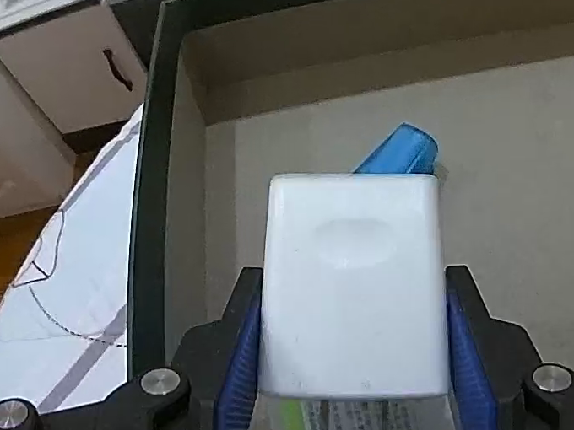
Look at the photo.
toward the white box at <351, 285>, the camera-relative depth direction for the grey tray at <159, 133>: closer
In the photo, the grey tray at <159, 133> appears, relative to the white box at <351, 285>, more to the left.
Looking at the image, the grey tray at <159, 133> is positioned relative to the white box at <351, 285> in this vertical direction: up.
